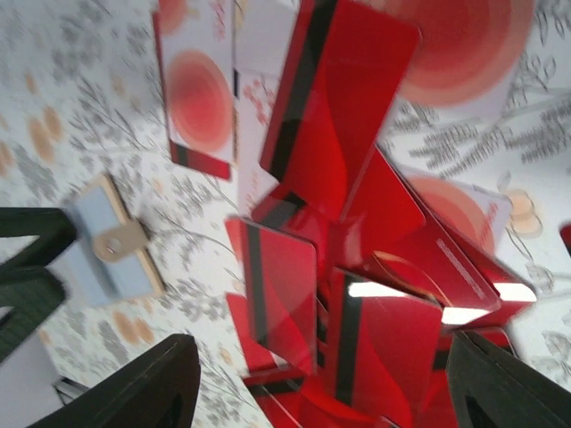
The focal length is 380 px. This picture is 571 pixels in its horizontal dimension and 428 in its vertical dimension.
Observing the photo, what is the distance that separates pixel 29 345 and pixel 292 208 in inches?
27.65

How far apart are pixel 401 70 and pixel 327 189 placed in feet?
0.197

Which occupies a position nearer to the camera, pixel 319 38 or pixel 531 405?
pixel 531 405

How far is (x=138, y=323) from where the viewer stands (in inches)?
14.83

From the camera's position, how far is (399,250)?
0.160 m

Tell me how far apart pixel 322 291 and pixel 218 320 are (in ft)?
0.383

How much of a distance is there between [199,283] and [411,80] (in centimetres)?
20.6

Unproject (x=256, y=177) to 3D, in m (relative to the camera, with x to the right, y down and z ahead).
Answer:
(-0.015, -0.019, 0.205)

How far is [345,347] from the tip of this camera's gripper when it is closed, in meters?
0.109

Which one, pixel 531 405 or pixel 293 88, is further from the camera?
pixel 293 88

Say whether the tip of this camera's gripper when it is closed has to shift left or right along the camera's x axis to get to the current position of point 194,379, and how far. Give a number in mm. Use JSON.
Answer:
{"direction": "left", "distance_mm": 33}

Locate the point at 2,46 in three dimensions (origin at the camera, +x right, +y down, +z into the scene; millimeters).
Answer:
(-239, -142, 347)

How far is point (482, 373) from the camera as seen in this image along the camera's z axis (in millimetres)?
74

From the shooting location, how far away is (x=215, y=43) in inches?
7.48

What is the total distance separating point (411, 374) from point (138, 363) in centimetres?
13.9

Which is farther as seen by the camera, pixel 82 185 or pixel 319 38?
pixel 82 185

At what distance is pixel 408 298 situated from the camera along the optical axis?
16.3 centimetres

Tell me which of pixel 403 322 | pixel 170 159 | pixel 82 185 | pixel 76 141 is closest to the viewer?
pixel 403 322

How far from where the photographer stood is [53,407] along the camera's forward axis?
0.705 meters

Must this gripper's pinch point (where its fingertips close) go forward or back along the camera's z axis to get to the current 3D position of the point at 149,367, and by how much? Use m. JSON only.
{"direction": "back", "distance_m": 0.018}

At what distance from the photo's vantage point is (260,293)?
0.758 ft

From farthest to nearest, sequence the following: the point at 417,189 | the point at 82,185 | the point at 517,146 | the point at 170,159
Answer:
the point at 82,185, the point at 170,159, the point at 417,189, the point at 517,146

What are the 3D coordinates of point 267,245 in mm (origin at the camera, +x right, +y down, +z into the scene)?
(-10, 17, 213)

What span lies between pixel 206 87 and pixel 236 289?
12.5cm

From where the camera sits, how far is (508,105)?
118 mm

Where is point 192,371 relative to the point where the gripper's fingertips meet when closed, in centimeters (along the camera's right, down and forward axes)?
(-3.3, 0.3, -0.1)

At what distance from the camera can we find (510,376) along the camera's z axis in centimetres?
6.4
